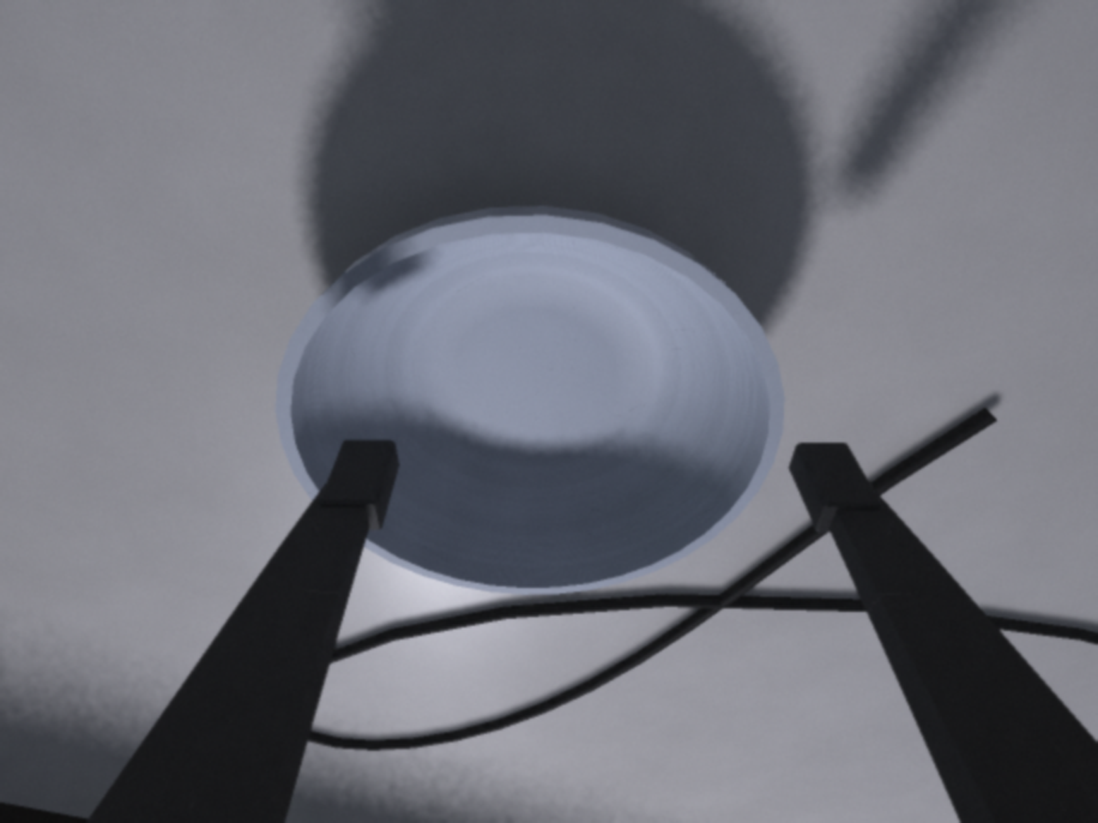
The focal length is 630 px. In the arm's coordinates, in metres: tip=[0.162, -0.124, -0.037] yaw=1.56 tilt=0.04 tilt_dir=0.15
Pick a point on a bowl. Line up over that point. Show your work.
Bowl: pixel (537, 398)
Spot straight below the gripper: (586, 357)
Error right in the image ~ -0.011 m
Error up in the image ~ -0.012 m
Image right, in the arm's axes = (cos(yaw), sin(yaw)) = (cos(1.56), sin(1.56)) = (0.011, 1.000)
Image up, in the arm's axes = (-sin(yaw), cos(yaw)) = (-1.000, 0.011)
Move = error right * image right + error up * image up = -0.011 * (0.011, 1.000) + (-0.012) * (-1.000, 0.011) = (0.012, -0.011) m
Target = tip + move = (0.162, -0.124) + (0.012, -0.011) = (0.174, -0.135) m
Distance to move = sqrt(0.012**2 + (-0.011)**2) = 0.016 m
Lined up before the move (within 0.02 m)? 0.016 < 0.02, so yes
